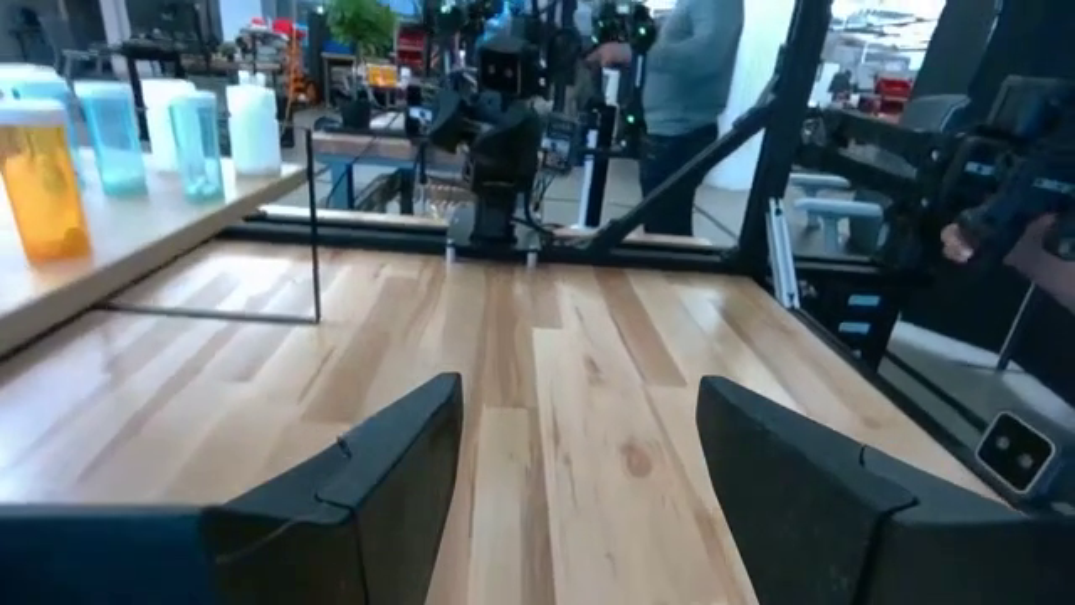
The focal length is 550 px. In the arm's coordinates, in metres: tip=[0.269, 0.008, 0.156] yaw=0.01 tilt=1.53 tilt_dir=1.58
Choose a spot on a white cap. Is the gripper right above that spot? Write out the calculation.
White cap: pixel (31, 111)
Spot straight below the gripper: below the picture
Offset right in the picture ≈ -0.209 m
Offset up in the picture ≈ 0.125 m
Picture right, in the arm's axes = (cos(yaw), sin(yaw)) = (cos(0.01), sin(0.01)) = (1.000, 0.010)
Picture up, in the arm's axes = (-sin(yaw), cos(yaw)) = (-0.010, 1.000)
Move = offset right * picture right + offset up * picture up = -0.209 * (1.000, 0.010) + 0.125 * (-0.010, 1.000) = (-0.210, 0.123) m
Goal = tip + move = (0.269, 0.008) + (-0.210, 0.123) = (0.059, 0.131) m
Length of the move = sqrt((-0.210)^2 + 0.123^2) = 0.243 m
Lined up (within 0.02 m)? 0.243 >= 0.02, so no
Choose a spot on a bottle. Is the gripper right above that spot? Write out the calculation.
Bottle: pixel (106, 98)
Spot straight below the gripper: below the picture
Offset right in the picture ≈ -0.262 m
Offset up in the picture ≈ 0.233 m
Picture right, in the arm's axes = (cos(yaw), sin(yaw)) = (cos(0.01), sin(0.01)) = (1.000, 0.010)
Picture up, in the arm's axes = (-sin(yaw), cos(yaw)) = (-0.010, 1.000)
Move = offset right * picture right + offset up * picture up = -0.262 * (1.000, 0.010) + 0.233 * (-0.010, 1.000) = (-0.264, 0.230) m
Goal = tip + move = (0.269, 0.008) + (-0.264, 0.230) = (0.005, 0.238) m
Length of the move = sqrt((-0.264)^2 + 0.230^2) = 0.350 m
Lined up (within 0.02 m)? 0.350 >= 0.02, so no
